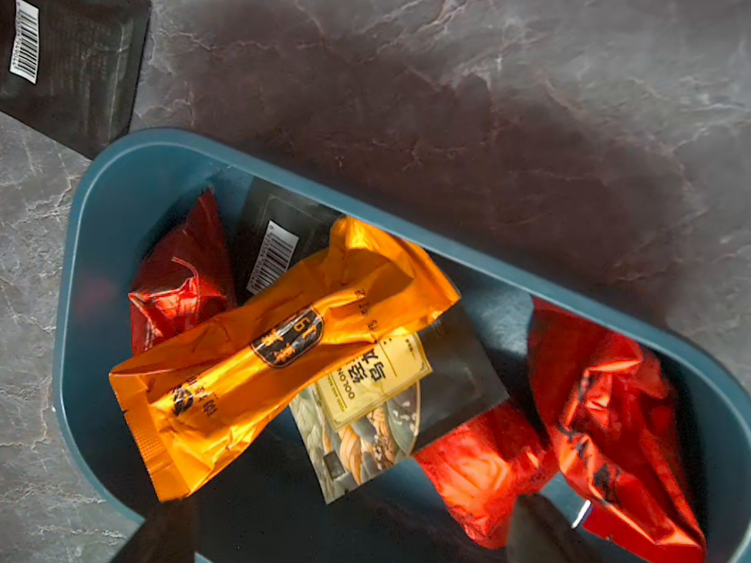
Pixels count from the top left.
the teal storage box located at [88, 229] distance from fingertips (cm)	15.6
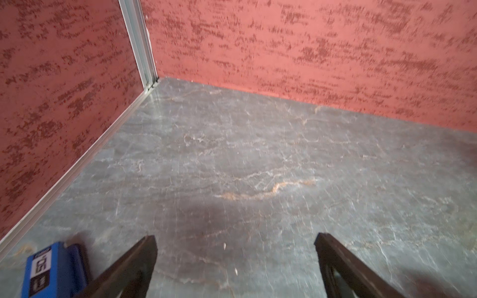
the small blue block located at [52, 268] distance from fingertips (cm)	18.2
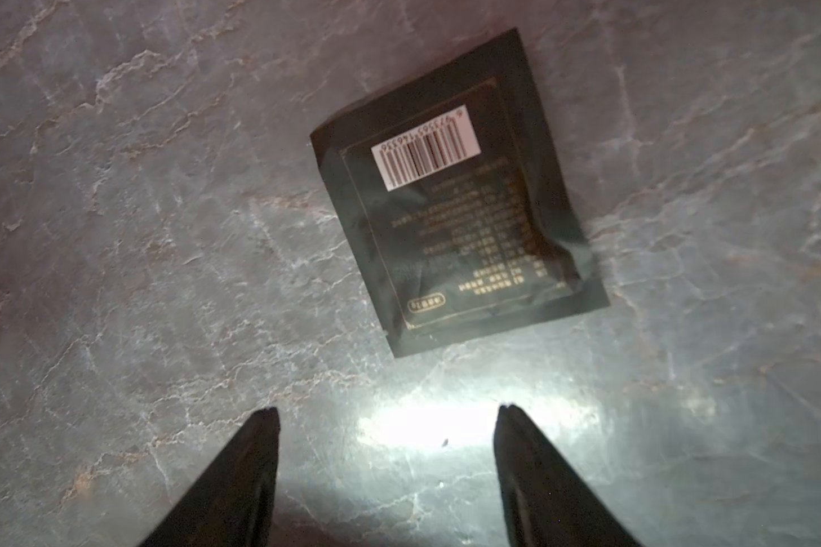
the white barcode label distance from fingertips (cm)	8.6
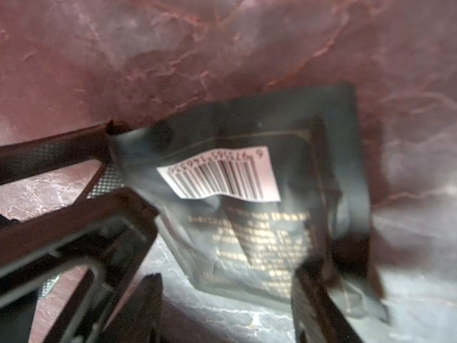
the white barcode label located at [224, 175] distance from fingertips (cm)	3.7
